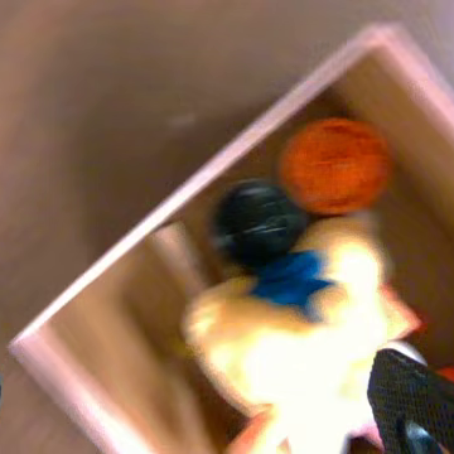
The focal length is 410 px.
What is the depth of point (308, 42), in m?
0.241
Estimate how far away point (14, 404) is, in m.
0.301
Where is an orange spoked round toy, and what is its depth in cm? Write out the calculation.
Pixel: (334, 162)
Edge pixels: (281, 166), (390, 166)
Size in pixels = 390 - 281 = 109 px
Actual size ~ 6.0 cm
Depth = focal length * actual size / size in pixels = 410 * 6.0 / 109 = 22.6 cm
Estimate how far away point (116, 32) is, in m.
0.255
